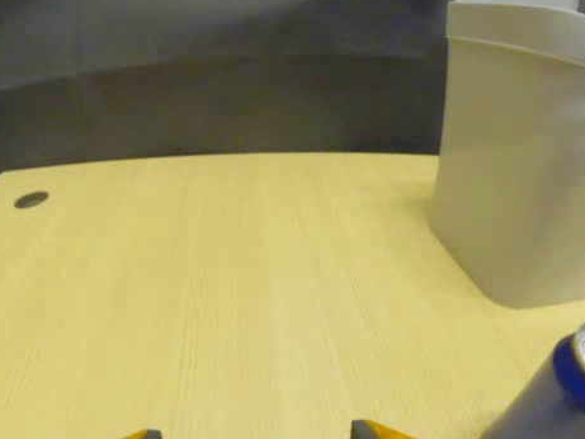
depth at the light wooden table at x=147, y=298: 0.340 metres
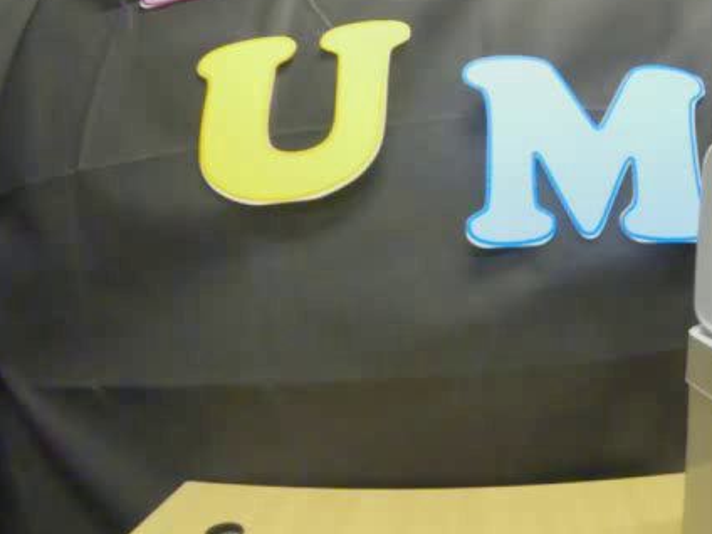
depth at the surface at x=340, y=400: 0.768 metres
